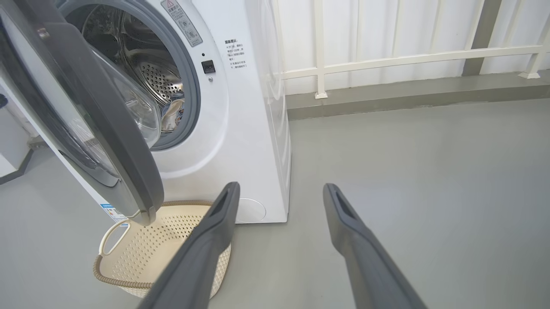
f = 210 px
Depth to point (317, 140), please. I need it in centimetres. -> 102.5 cm
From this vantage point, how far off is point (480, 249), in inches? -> 18.4 in
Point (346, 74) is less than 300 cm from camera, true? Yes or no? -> yes
